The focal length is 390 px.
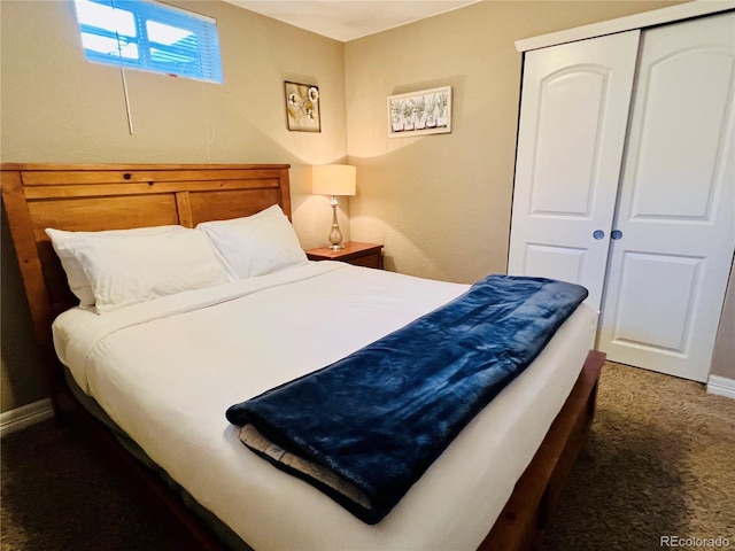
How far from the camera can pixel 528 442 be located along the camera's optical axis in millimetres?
1114

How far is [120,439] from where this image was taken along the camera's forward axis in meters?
1.54

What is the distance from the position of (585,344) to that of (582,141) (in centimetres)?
147

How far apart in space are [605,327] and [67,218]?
3.31 meters

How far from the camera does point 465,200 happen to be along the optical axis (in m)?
3.10

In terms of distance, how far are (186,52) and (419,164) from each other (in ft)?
6.09

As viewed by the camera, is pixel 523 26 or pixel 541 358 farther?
pixel 523 26

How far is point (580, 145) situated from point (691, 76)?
0.61 m

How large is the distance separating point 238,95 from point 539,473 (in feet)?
9.43

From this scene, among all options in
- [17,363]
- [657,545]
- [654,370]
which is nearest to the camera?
[657,545]

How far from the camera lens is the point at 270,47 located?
9.61 ft

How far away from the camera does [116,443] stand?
1.60 m

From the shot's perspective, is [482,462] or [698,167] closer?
[482,462]

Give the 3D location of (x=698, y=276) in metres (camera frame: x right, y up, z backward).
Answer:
(1.94, 0.00, -2.28)

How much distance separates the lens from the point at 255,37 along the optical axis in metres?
2.83

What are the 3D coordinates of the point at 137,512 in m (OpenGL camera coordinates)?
(-0.92, -0.95, -1.55)

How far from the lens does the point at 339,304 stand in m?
1.95

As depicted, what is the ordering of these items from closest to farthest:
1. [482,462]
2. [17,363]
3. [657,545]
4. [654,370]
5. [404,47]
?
[482,462] → [657,545] → [17,363] → [654,370] → [404,47]

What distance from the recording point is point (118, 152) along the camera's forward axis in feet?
7.40

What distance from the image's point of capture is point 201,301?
1.92 m

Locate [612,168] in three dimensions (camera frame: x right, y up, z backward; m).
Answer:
(1.52, 0.67, -2.42)

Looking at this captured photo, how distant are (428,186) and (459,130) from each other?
50 centimetres

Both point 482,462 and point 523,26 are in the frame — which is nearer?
point 482,462
